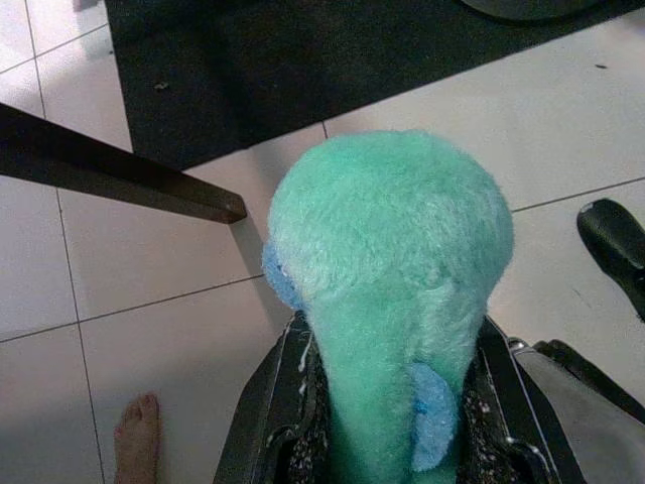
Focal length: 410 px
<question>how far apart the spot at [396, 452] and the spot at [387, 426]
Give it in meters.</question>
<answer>0.006 meters</answer>
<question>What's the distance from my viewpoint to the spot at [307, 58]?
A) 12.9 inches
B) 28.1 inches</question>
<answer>B</answer>
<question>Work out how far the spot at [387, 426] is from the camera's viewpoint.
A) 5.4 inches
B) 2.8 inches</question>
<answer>B</answer>
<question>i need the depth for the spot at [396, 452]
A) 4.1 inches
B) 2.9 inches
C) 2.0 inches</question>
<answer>B</answer>
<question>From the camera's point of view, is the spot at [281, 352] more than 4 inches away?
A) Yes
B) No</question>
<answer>B</answer>
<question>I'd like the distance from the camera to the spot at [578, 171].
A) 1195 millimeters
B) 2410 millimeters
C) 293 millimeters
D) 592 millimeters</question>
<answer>D</answer>
